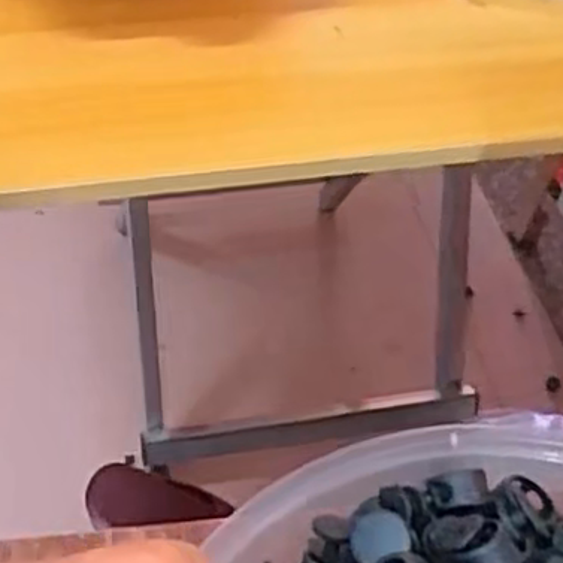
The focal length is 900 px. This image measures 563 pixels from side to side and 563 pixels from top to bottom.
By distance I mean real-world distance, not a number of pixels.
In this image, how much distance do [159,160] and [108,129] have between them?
34 mm

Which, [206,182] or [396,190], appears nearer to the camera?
[206,182]

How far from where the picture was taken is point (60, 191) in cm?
39.4

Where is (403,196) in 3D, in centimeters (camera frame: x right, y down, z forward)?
(14.8, -10.6, 113.3)

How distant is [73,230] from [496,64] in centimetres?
75.0

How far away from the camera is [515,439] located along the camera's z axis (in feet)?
0.954

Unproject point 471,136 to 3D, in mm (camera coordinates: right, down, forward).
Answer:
(88, -69, 437)

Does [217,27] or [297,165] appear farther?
[217,27]

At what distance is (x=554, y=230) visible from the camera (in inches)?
46.53

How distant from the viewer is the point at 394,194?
1.131m

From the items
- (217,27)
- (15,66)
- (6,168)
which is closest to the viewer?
(6,168)

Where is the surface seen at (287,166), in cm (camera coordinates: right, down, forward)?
(0.3, -5.3, 41.9)

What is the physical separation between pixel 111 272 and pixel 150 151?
785mm

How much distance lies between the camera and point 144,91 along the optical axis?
0.436 m

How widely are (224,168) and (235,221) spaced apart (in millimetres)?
732

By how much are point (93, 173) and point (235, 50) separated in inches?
4.90

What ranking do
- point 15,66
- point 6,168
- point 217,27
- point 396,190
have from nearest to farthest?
point 6,168 → point 15,66 → point 217,27 → point 396,190

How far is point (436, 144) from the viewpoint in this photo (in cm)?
43.3

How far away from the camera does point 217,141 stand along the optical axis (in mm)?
421

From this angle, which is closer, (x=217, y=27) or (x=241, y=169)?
(x=241, y=169)

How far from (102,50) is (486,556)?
0.307 m

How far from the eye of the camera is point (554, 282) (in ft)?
3.875

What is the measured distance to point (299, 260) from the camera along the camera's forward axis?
117.2 cm
